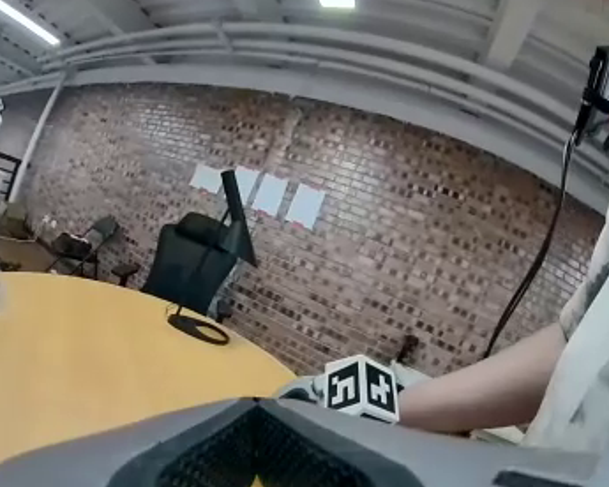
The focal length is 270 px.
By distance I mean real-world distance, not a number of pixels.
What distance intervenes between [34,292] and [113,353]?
12.30 inches

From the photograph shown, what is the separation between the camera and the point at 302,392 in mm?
352

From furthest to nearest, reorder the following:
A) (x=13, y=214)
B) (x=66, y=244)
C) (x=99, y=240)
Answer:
(x=13, y=214)
(x=99, y=240)
(x=66, y=244)

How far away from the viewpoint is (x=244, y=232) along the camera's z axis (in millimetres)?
816

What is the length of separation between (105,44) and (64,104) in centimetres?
151.9

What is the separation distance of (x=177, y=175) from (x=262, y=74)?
1208 mm

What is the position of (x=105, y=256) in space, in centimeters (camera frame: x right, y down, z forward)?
(-199.5, 9.1, 222.0)

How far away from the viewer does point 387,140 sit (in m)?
1.976

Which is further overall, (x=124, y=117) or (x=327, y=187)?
(x=124, y=117)

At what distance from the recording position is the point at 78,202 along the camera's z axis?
95.96 inches

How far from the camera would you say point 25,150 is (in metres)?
2.755

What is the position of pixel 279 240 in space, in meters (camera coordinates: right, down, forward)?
(-0.180, -0.022, 1.970)

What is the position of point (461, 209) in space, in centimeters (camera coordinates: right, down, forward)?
(110.4, -25.5, 180.8)

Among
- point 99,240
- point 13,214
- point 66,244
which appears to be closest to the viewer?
point 66,244

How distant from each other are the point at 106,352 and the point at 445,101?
2.519 m

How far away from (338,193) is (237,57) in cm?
164.7

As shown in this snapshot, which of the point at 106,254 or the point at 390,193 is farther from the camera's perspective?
the point at 106,254

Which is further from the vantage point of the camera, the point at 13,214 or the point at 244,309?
the point at 13,214

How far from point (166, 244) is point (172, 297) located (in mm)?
330

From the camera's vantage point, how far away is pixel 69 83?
2.908 m

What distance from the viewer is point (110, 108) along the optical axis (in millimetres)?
2594

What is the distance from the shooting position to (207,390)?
48.7 cm

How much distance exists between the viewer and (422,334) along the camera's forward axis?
1.707 meters
